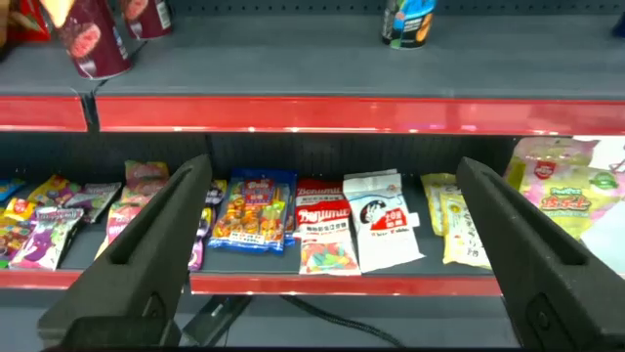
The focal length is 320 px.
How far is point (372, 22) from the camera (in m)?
0.549
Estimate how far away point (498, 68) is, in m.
0.413
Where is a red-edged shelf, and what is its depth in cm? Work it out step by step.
Position in the image: (292, 111)
Edge pixels: (360, 98), (360, 132)
Span in the image = 132 − 98 = 34 px
Real span ≈ 3.8 cm
Depth = focal length × real span / span in the image = 320 × 3.8 / 34 = 35.8 cm
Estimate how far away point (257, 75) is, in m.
0.401
